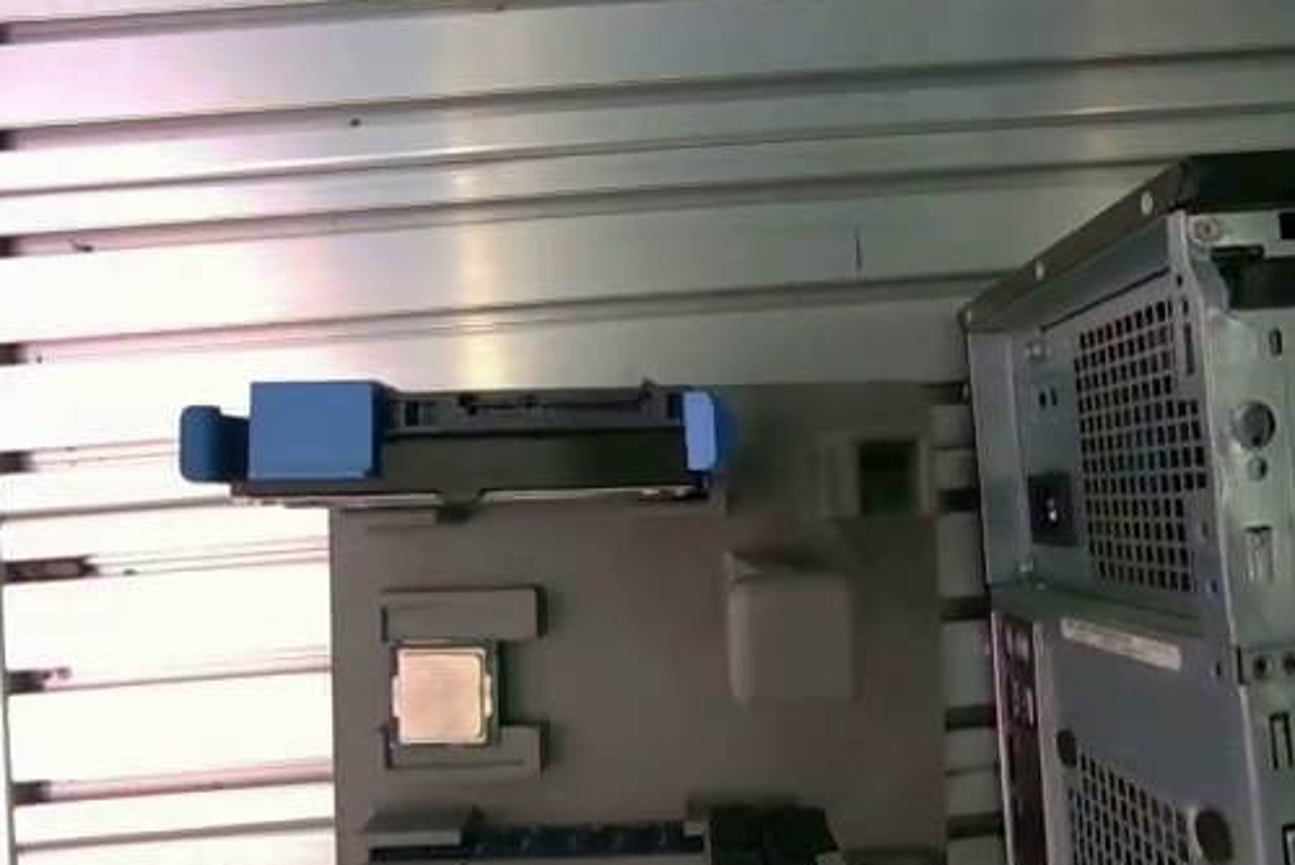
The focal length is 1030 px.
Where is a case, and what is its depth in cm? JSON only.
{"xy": [1169, 606], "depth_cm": 26.1}
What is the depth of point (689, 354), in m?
0.381
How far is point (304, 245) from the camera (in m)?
0.380
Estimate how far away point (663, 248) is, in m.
0.383
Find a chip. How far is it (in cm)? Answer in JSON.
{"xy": [445, 700], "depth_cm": 35.3}
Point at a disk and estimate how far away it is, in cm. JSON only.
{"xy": [455, 445], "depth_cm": 22.2}
